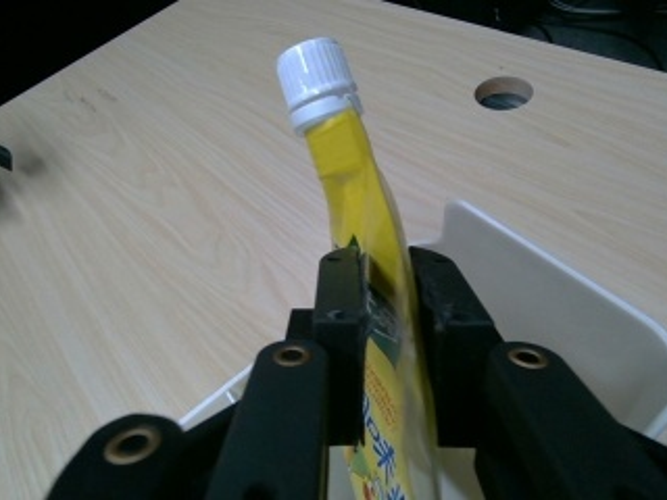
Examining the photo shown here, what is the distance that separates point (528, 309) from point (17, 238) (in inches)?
17.95

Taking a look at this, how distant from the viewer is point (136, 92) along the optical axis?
1.805 ft

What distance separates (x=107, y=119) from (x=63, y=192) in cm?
11.5

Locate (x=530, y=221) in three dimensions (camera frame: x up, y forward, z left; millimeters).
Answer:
(19, 313, -137)

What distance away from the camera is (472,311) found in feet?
0.248

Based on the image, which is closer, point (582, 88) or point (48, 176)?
point (582, 88)

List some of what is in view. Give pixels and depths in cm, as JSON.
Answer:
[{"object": "cap", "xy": [313, 71], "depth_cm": 10.1}]

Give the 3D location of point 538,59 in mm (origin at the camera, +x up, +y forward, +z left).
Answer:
(176, 414, -189)

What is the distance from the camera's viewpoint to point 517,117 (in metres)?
0.376

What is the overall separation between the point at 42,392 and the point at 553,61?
0.498 meters

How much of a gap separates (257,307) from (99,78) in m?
0.461

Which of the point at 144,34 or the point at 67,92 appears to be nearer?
the point at 67,92

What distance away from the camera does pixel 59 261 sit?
40.1 centimetres

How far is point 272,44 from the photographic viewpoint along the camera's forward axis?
0.543 metres

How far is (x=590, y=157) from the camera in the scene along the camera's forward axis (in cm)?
33.4

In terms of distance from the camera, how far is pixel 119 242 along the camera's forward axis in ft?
1.303

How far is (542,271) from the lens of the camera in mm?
196

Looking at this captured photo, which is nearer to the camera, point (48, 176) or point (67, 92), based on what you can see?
point (48, 176)
